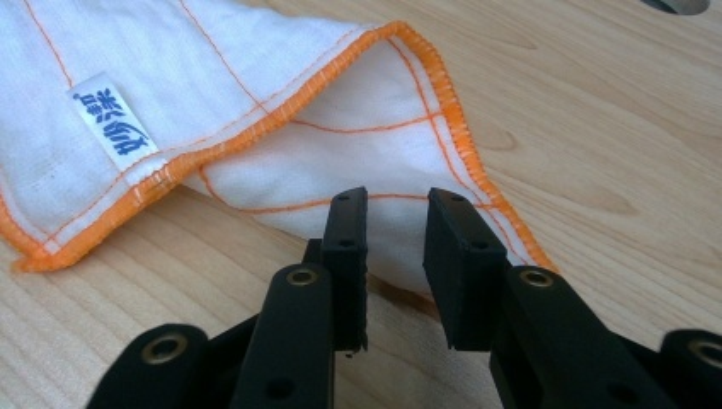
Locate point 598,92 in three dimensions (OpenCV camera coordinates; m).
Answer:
(0.111, -0.052, 0.170)

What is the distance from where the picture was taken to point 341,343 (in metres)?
0.078

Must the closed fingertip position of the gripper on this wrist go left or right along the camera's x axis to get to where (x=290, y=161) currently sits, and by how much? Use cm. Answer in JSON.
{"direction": "left", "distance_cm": 3.1}

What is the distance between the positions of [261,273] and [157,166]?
4.5 centimetres

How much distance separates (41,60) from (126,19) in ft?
0.095

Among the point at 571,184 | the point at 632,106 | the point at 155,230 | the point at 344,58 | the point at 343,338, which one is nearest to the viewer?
the point at 343,338

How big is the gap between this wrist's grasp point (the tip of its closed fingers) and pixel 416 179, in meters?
0.021

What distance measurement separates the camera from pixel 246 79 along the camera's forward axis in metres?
0.120

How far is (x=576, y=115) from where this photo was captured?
0.162m

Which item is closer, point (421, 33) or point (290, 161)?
point (290, 161)

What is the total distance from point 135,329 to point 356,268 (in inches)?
3.12

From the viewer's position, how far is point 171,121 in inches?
4.42

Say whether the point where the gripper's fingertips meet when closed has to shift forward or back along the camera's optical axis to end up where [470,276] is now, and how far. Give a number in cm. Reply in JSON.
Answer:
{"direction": "back", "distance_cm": 3.9}

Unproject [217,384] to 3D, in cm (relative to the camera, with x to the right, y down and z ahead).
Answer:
(-2.4, 3.0, 6.1)

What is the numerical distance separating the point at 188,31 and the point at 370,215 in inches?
3.58

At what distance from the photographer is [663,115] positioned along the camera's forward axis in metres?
0.167

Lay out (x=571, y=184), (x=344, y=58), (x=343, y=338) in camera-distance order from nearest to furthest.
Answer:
1. (x=343, y=338)
2. (x=344, y=58)
3. (x=571, y=184)

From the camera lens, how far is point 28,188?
0.111 metres

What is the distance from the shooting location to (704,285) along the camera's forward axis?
0.425ft

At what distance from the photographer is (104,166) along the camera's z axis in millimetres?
107

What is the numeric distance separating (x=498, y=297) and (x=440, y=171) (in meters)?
0.062

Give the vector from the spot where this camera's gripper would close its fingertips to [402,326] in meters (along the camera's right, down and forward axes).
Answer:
(0.005, 0.030, 0.003)

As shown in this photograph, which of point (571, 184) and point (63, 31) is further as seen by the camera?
point (571, 184)

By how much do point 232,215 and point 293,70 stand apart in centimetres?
5.3

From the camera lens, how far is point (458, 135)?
13.1 cm

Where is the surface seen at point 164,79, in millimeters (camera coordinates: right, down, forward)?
(-63, -41, 118)

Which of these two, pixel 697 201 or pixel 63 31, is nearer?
pixel 63 31
